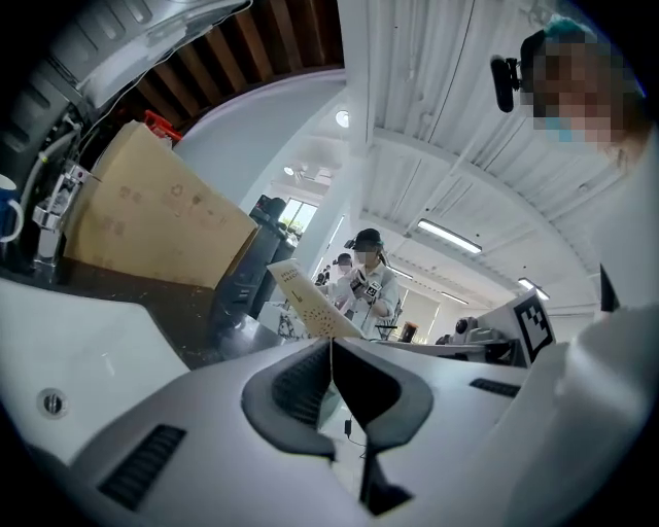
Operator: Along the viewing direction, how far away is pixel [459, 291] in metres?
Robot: Its depth is about 3.37 metres.
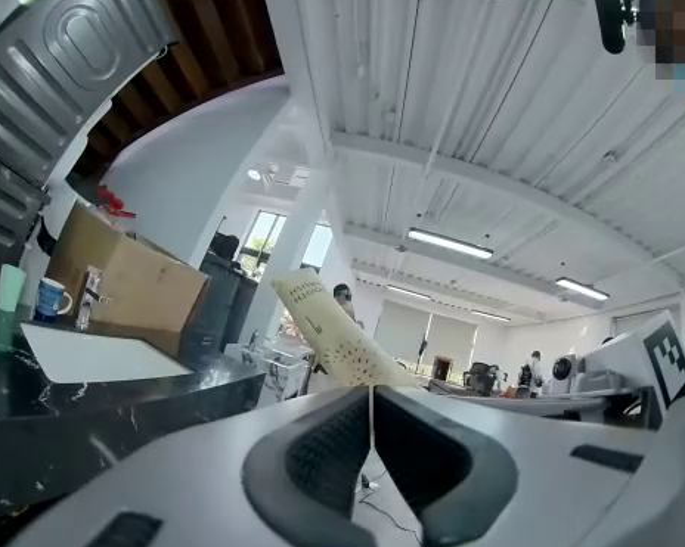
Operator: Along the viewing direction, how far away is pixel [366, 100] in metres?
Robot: Its depth is about 1.62 metres.
